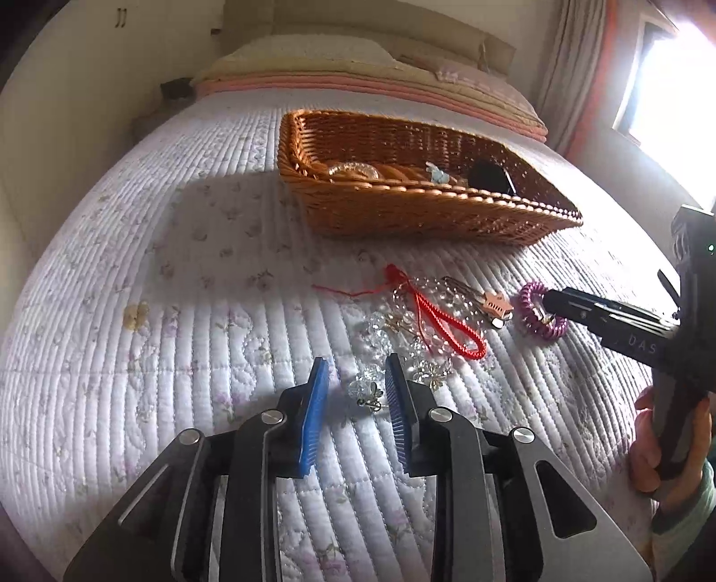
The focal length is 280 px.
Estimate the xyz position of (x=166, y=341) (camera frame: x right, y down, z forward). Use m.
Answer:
(-0.109, 0.025, 0.128)

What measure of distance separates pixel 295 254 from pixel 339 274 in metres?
0.035

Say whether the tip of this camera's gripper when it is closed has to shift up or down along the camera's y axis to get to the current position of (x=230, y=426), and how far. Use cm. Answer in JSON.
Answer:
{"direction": "down", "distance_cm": 2.6}

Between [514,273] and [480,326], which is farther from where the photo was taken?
[514,273]

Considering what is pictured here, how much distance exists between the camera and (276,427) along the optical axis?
72 mm

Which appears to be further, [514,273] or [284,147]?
[514,273]

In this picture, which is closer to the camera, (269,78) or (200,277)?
(200,277)

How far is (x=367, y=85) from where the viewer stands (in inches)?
33.39

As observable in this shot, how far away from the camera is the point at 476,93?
3.053 feet

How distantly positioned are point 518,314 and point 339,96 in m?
0.851

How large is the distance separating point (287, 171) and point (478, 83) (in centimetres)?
135.0

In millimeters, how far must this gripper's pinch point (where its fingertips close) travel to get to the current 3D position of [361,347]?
20

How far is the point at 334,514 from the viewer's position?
0.297 feet

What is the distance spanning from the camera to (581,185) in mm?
645

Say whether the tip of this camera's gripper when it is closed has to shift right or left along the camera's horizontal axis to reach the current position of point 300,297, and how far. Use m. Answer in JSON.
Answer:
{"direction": "left", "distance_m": 0.035}

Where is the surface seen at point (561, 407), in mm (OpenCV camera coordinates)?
(136, 74, 137)

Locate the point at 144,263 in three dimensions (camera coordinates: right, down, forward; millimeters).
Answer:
(-161, -25, 160)

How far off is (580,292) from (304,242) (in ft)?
0.726

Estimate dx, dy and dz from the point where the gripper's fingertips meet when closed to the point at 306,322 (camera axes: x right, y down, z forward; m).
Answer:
(-0.029, -0.020, 0.023)

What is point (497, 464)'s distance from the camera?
0.062 metres

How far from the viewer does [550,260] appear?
25.0 centimetres

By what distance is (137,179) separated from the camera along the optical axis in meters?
0.240

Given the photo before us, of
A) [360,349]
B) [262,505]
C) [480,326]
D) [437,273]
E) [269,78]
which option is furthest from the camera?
[269,78]

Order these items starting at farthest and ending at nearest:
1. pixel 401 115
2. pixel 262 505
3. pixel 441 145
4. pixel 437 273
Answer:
pixel 401 115 → pixel 441 145 → pixel 437 273 → pixel 262 505

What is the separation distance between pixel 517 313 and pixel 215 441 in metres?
0.204

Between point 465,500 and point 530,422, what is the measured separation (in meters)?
0.121

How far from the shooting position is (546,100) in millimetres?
1374
